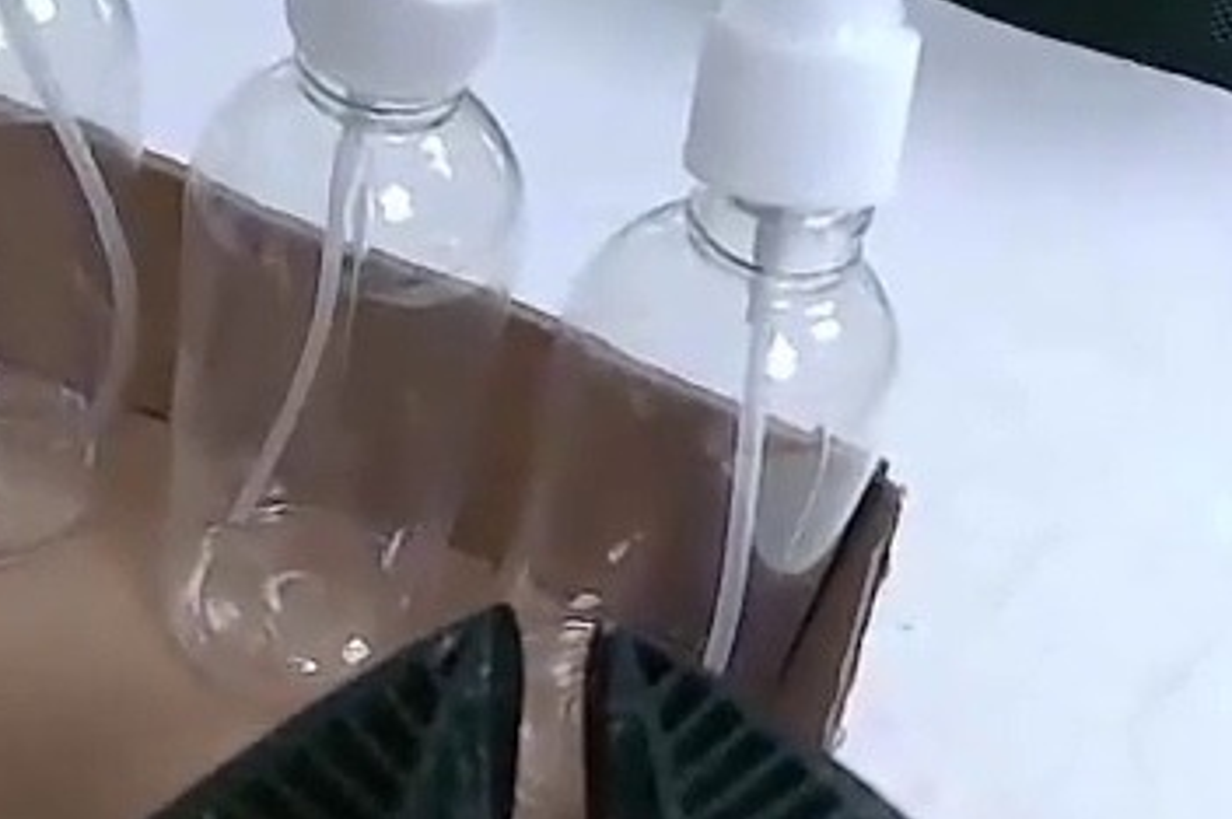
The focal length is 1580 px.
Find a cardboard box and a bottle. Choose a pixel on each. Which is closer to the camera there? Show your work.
Cardboard box: pixel (15, 712), depth ≈ 23.1 cm
Bottle: pixel (358, 190), depth ≈ 18.0 cm
Depths: 18.0 < 23.1
Closer to the camera: bottle
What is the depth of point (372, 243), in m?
0.184
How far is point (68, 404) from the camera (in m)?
0.254
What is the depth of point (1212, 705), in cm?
27.9
